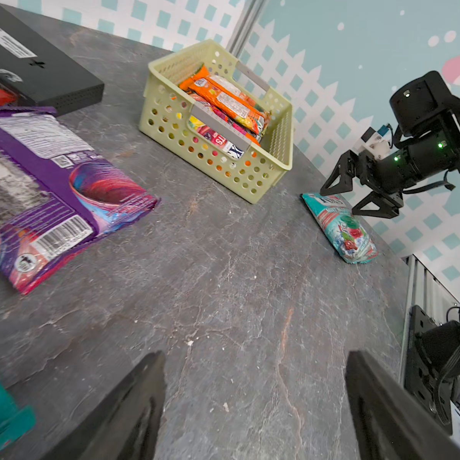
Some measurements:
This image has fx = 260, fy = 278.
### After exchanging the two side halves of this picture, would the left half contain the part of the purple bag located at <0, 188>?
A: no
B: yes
A

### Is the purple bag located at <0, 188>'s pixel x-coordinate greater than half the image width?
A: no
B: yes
A

